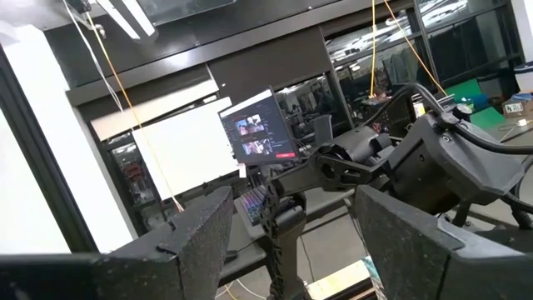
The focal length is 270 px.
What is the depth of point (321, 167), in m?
0.302
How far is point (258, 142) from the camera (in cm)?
133.4
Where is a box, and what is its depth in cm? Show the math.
Position in the image: (517, 105)
Opposite edges: (516, 94), (518, 116)
Apparent size = √((518 − 516)² + (116 − 94)²) = 22 px
Actual size ≈ 28.9 cm
Distance = focal length × actual size ÷ apparent size = 270 × 28.9 ÷ 22 = 354.7 cm
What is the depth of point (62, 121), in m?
2.969
